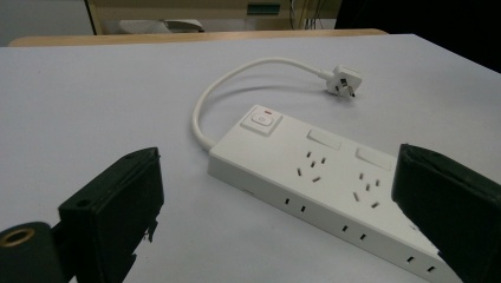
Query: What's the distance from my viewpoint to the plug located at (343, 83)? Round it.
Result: Approximately 32 centimetres.
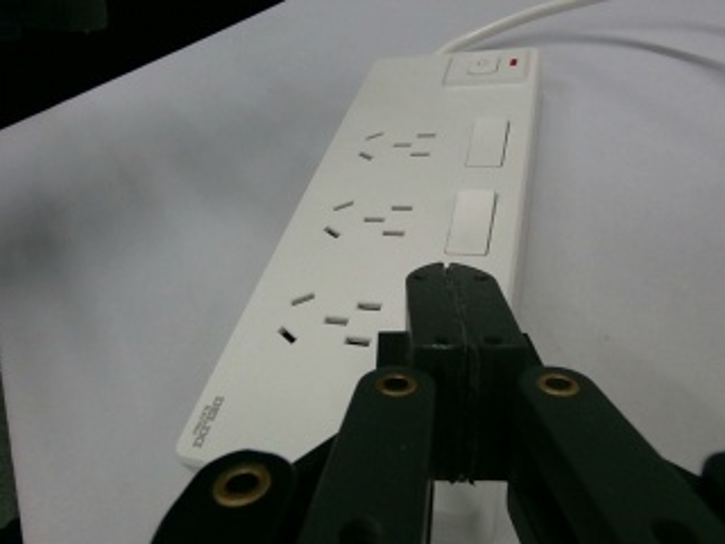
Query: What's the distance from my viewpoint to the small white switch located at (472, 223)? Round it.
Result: Approximately 17 centimetres.
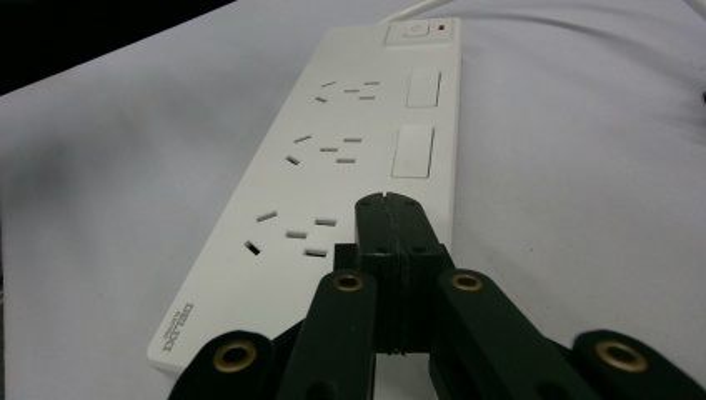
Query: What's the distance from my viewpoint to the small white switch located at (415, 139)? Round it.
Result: Approximately 15 centimetres.
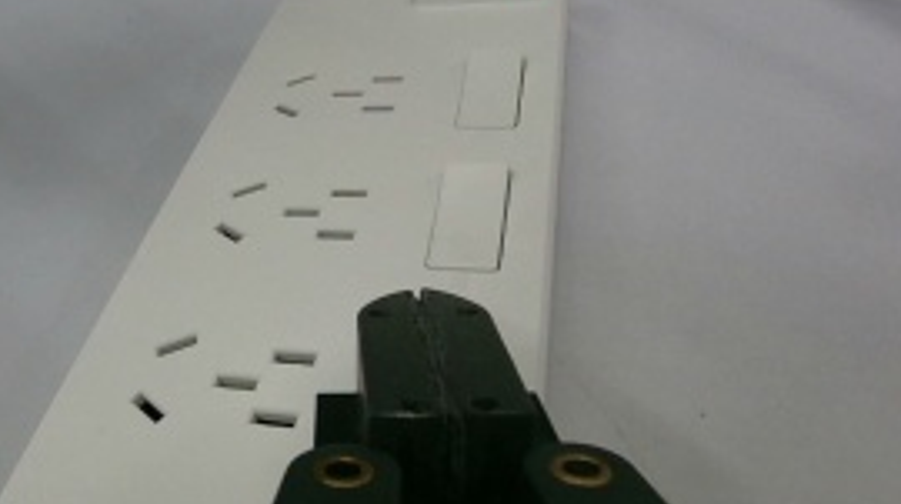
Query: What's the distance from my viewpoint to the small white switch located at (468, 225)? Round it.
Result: Approximately 14 centimetres.
